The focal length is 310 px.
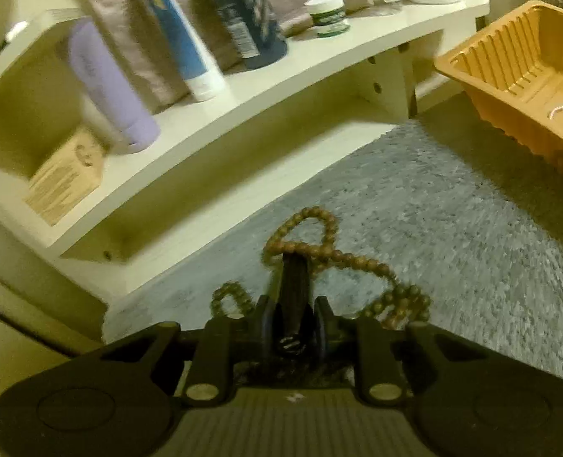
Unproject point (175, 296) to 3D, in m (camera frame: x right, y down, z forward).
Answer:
(-0.085, 0.054, 0.236)

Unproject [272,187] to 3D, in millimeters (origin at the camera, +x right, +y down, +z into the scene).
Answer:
(-8, -37, 279)

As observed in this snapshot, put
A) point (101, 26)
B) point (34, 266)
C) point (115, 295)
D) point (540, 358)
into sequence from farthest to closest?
point (34, 266) → point (115, 295) → point (101, 26) → point (540, 358)

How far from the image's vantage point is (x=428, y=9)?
0.21 m

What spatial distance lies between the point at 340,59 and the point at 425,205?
0.392 feet

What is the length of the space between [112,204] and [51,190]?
0.190 ft

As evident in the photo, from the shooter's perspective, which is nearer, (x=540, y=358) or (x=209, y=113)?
(x=540, y=358)

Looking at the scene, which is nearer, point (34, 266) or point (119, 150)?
point (119, 150)

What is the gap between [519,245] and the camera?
0.16 metres

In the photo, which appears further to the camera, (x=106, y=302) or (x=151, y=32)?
(x=106, y=302)

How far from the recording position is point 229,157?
1.021 ft

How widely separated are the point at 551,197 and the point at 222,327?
0.23 m

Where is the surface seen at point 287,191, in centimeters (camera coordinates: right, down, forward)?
(0.5, -3.2, 26.6)

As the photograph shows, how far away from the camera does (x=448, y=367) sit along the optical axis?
0.06 meters

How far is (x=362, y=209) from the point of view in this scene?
0.22 meters

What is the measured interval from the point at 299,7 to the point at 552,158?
0.25 meters

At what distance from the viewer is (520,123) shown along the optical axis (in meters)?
0.18

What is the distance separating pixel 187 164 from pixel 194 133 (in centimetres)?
11.4

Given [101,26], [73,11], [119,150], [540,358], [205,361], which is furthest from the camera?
[119,150]

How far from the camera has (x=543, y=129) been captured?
0.14 meters

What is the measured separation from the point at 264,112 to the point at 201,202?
0.360ft

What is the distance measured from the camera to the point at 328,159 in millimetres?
273

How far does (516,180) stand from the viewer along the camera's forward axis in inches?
7.13
